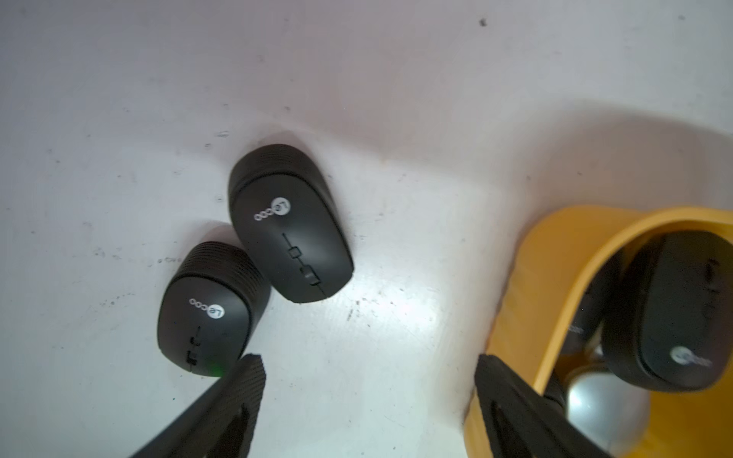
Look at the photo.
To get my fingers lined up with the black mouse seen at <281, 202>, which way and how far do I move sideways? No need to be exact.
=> 47 mm to the left, more or less.
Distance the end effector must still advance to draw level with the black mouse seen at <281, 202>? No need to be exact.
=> That'd be 69 mm.
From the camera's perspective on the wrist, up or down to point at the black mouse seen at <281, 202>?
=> Up in the wrist-cam view.
